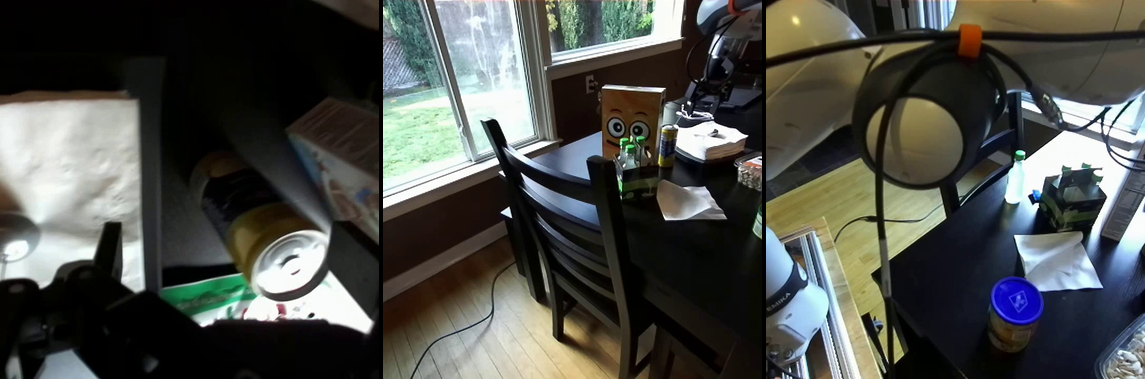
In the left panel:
**Quick one: depth of the spot at pixel [66, 141]? A rough figure will do. Don't use digits.**
twenty-three centimetres

**Quick one: depth of the spot at pixel [335, 274]? A rough figure will do. Don't use digits.**
sixteen centimetres

**Quick one: depth of the dark holder at [152, 174]? A rough figure will do. Don't use digits.**
thirty centimetres

